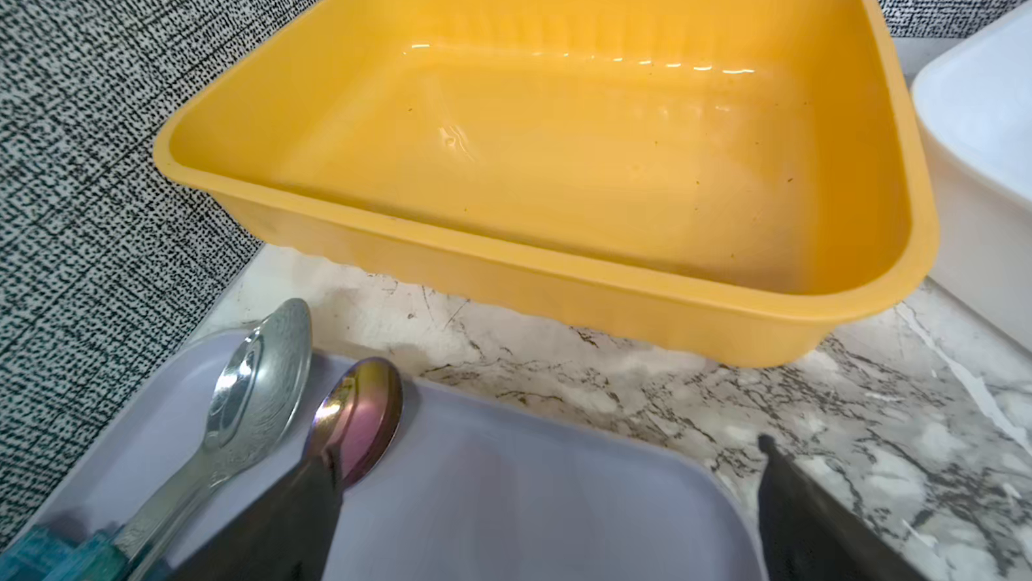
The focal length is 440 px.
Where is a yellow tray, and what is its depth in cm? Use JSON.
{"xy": [619, 146], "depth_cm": 27.4}
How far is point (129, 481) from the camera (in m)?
0.176
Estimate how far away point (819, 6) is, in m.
0.260
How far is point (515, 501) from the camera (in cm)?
16.2
